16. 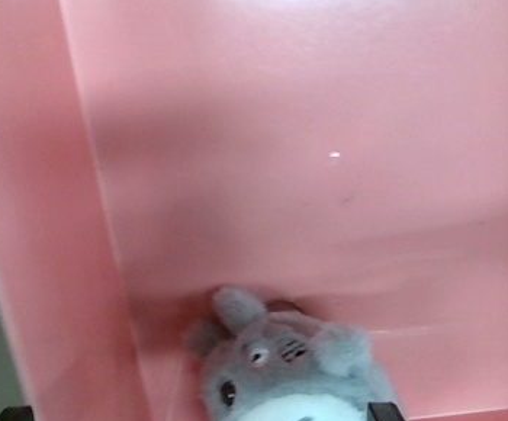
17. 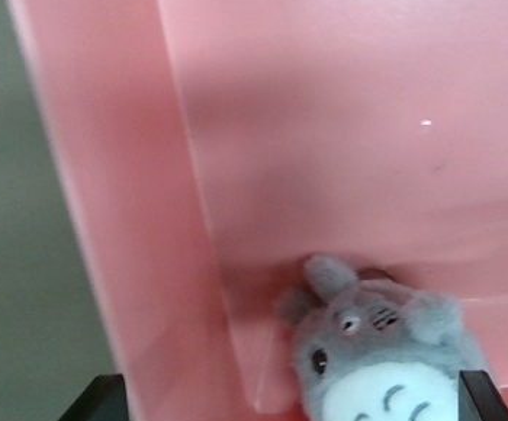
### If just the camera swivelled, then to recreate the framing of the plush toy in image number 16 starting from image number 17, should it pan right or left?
Right

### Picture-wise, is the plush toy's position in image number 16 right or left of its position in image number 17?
Left

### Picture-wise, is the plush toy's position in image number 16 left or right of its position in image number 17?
Left

